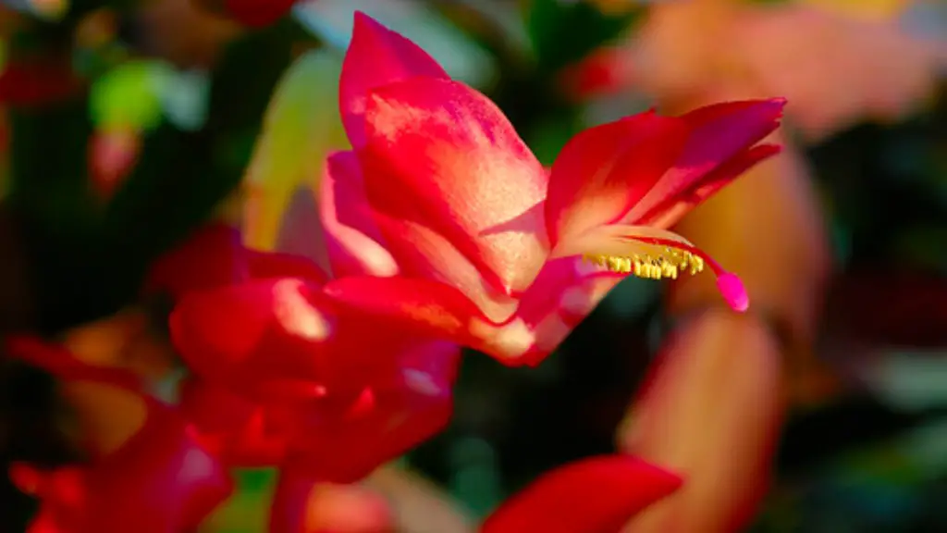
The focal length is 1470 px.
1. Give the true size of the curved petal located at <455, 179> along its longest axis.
2.7 cm
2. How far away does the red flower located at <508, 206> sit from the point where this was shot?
16.5 cm
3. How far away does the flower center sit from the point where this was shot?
16.9 cm
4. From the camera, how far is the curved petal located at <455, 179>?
16.2 cm
